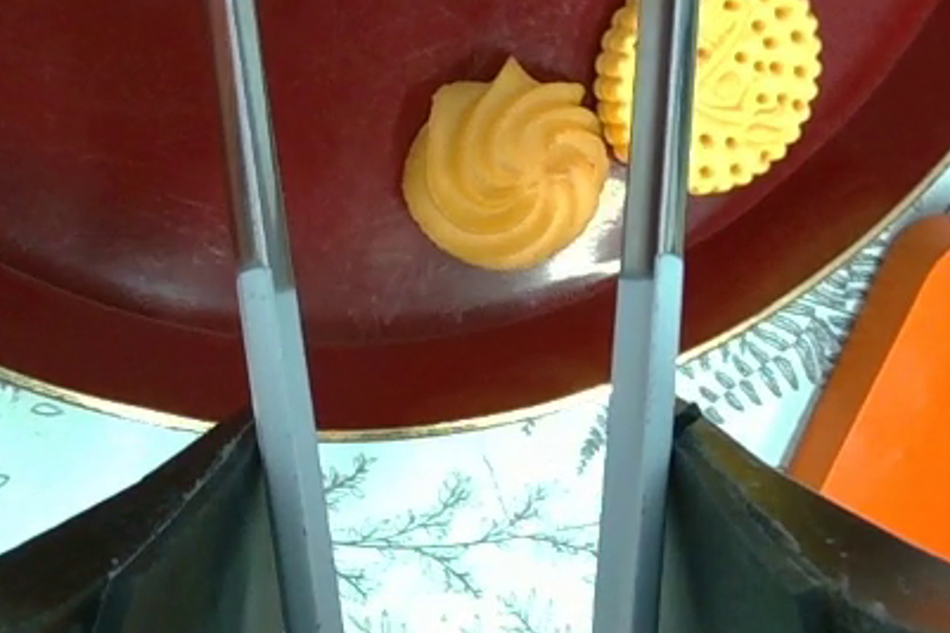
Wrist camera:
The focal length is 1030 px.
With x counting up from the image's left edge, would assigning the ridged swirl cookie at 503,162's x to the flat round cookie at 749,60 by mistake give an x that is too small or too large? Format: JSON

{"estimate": "too small"}

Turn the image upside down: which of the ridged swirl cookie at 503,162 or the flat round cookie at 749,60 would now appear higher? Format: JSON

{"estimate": "the ridged swirl cookie"}

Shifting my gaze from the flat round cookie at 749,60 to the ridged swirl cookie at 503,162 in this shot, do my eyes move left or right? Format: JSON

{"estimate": "left"}

